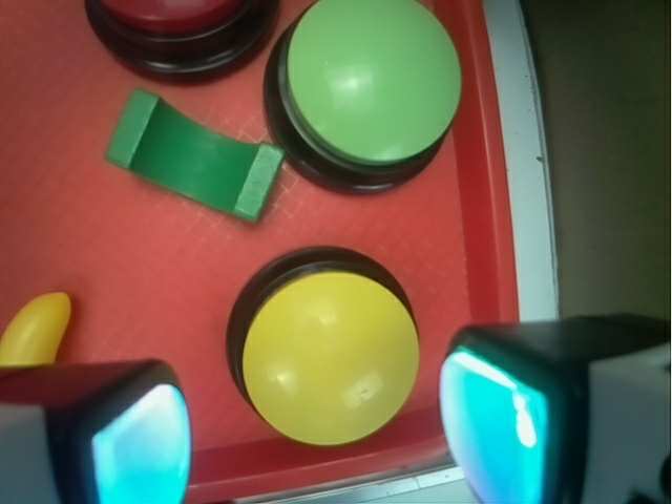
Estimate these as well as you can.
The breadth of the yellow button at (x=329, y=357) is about 7.0 cm.
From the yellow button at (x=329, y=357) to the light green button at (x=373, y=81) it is 10.6 cm.
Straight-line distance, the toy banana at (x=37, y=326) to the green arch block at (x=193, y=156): 9.7 cm.
